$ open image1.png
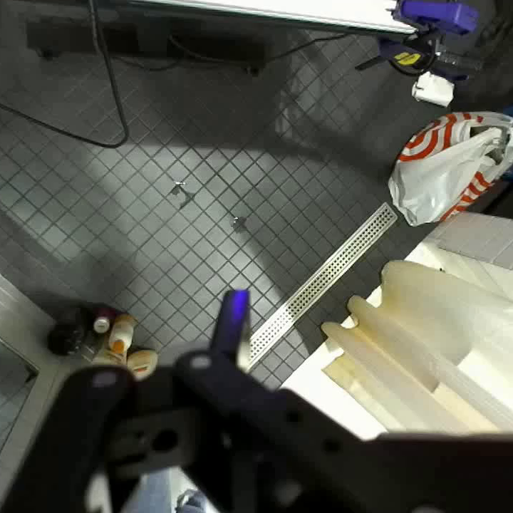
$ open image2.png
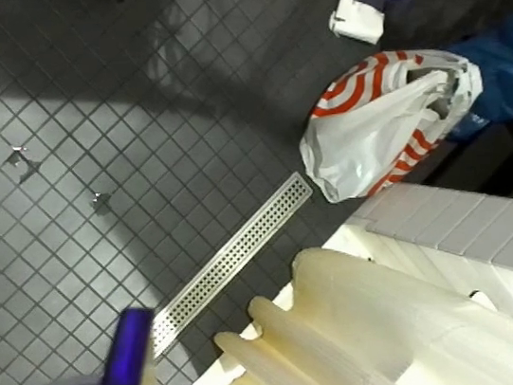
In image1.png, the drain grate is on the right.
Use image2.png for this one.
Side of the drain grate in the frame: left.
